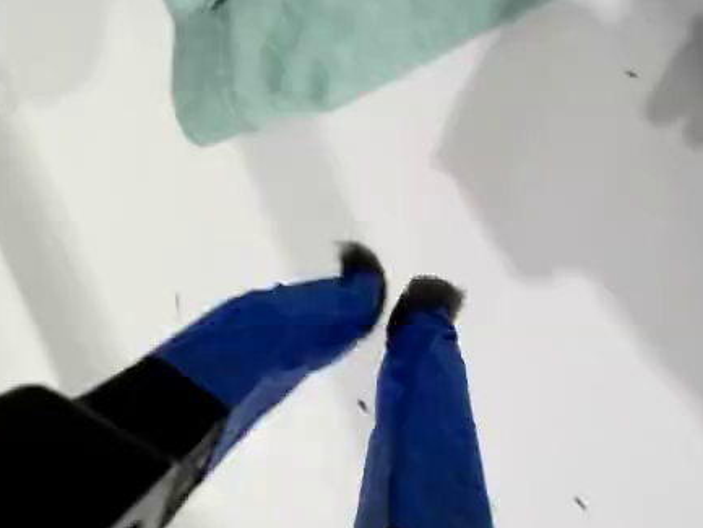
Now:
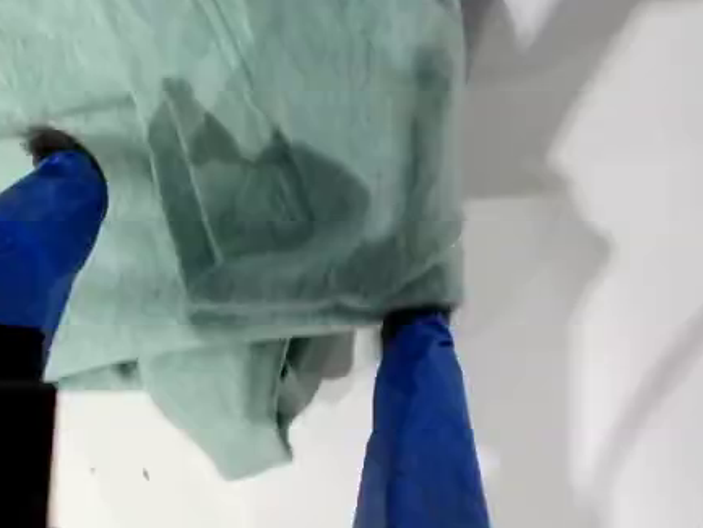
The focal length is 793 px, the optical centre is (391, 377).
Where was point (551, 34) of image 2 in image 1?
out of view
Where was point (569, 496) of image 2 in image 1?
out of view
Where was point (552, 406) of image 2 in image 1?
out of view
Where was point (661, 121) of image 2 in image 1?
out of view
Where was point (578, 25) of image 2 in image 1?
out of view
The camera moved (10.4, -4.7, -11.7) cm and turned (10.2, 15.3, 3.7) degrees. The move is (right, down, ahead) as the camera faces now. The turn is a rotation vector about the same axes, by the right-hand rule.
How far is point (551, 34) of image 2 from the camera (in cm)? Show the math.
In image 1: out of view, so can't triangulate
Estimated depth ≈ 22.2 cm
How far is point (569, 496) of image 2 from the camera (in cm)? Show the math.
In image 1: out of view, so can't triangulate
Estimated depth ≈ 26.8 cm
